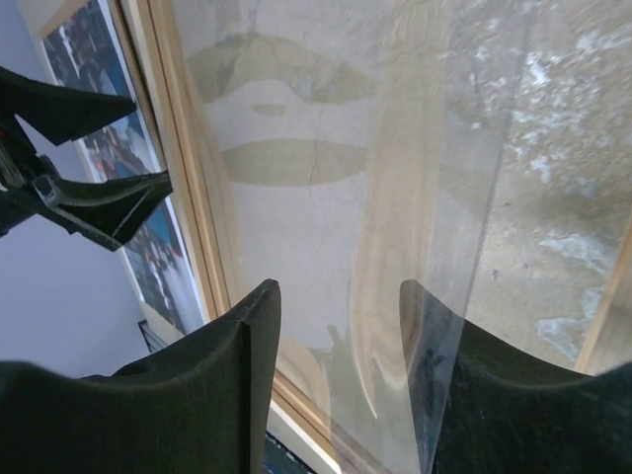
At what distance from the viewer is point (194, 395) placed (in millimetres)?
64

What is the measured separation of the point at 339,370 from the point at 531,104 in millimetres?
226

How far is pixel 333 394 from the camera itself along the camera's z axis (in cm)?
32.6

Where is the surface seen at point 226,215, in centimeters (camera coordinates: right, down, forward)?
(-7.2, -1.7, 35.3)

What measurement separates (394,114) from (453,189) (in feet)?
0.14

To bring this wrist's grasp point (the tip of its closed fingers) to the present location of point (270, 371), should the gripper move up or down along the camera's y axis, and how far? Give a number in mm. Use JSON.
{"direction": "down", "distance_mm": 22}

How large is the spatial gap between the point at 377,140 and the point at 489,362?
0.452 feet

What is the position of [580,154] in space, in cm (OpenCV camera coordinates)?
(8.3, -2.6, 13.0)

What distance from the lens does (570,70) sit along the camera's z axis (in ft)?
0.41

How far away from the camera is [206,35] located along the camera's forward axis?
0.28 metres

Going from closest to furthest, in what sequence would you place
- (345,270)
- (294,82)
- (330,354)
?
(294,82) → (345,270) → (330,354)

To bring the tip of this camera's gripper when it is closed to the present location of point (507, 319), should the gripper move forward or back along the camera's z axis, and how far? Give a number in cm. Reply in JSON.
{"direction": "forward", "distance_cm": 2.6}

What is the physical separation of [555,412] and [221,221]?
1.111 feet

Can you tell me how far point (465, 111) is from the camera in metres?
0.16

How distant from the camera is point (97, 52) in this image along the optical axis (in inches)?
17.24

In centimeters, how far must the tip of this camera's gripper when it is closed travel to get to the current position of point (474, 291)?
7.0

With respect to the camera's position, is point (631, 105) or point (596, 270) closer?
point (631, 105)

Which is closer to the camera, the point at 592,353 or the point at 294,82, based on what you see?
the point at 592,353

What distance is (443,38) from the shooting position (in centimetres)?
15.2

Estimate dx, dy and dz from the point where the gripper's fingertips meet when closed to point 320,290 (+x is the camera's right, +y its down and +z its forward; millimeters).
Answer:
(-5, 18, 135)

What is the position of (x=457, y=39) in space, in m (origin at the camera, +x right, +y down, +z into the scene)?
(0.050, -0.069, 0.148)

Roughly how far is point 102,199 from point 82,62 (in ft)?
0.87

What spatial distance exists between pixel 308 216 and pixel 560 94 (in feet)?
0.52

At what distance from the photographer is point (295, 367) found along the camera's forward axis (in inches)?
14.23

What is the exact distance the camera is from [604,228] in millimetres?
131

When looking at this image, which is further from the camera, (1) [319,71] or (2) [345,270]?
(2) [345,270]

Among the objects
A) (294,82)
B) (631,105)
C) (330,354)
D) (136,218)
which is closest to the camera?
(631,105)
